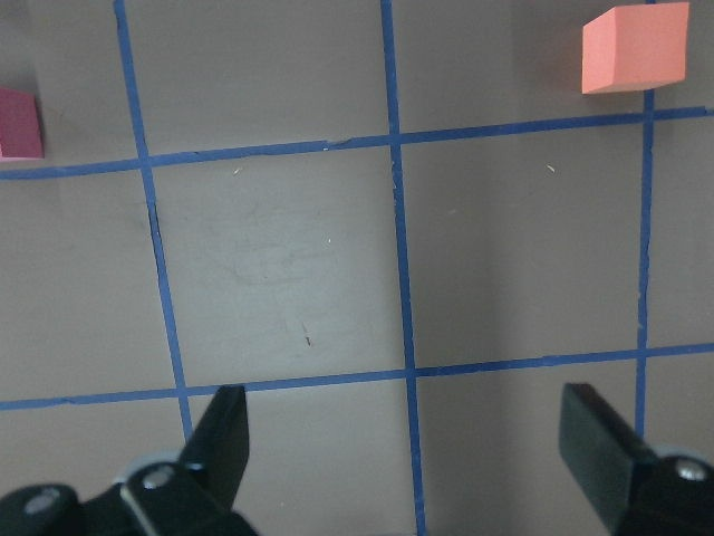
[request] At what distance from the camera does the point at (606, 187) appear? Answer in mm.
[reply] 505 millimeters.
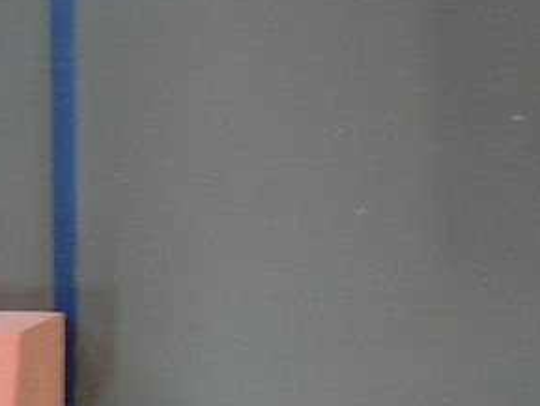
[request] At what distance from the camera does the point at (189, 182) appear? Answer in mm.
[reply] 354 millimeters.
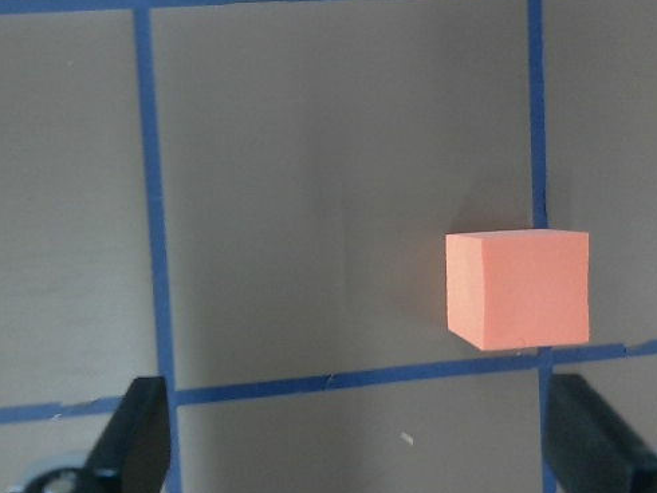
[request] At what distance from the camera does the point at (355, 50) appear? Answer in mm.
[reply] 380 millimeters.
